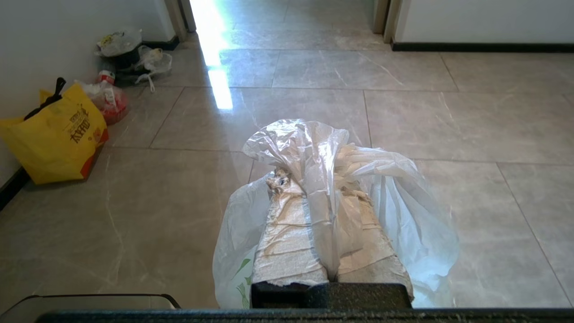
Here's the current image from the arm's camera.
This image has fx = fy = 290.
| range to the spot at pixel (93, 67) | 1315 mm |
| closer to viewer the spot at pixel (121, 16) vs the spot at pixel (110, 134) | the spot at pixel (110, 134) |
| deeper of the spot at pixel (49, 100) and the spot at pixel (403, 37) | the spot at pixel (403, 37) |
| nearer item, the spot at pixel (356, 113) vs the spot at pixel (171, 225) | the spot at pixel (171, 225) |
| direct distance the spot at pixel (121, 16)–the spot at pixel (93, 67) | 347 mm |
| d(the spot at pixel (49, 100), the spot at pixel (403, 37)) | 1551 mm |
